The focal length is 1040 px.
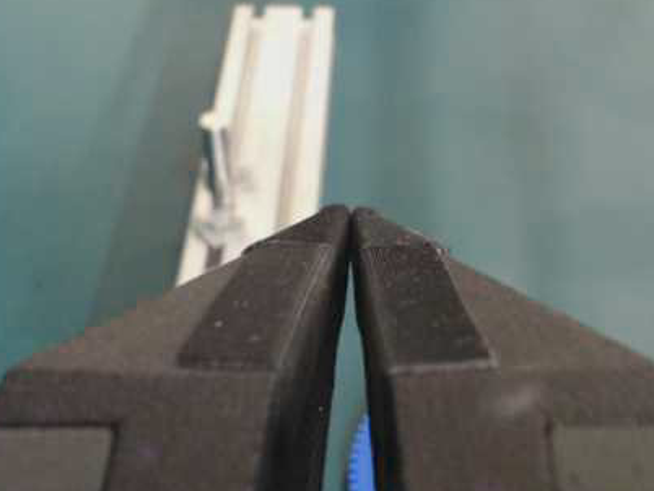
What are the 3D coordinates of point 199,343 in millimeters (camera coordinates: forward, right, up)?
(104, -13, -10)

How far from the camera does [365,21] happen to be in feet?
1.72

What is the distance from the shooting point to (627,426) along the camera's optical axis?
0.280ft

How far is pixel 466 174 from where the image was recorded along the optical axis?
17.56 inches

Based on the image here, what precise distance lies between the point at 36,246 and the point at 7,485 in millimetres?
349

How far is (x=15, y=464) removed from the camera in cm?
8.1

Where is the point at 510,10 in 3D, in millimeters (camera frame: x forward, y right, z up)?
(533, 96, 123)

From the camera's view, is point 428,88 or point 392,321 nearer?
point 392,321

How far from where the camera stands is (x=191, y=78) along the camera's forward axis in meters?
0.49

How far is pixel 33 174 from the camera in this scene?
44.5 cm

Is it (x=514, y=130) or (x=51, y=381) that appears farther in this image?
(x=514, y=130)

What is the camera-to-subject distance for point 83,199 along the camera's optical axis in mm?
434

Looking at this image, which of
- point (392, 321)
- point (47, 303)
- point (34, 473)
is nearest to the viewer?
point (34, 473)

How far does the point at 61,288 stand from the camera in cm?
40.0

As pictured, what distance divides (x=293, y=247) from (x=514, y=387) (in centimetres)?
5.1

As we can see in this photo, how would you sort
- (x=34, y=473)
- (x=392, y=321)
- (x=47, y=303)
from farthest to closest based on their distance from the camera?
(x=47, y=303)
(x=392, y=321)
(x=34, y=473)

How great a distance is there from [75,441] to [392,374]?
2.9cm

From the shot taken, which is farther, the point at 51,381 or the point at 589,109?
the point at 589,109

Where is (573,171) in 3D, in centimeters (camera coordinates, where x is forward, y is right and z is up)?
(44.8, 10.8, 3.2)

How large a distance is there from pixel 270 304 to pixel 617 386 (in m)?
0.04

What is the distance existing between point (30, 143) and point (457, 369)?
15.49 inches

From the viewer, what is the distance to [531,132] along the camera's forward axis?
0.47m

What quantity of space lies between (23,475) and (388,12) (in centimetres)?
47.4
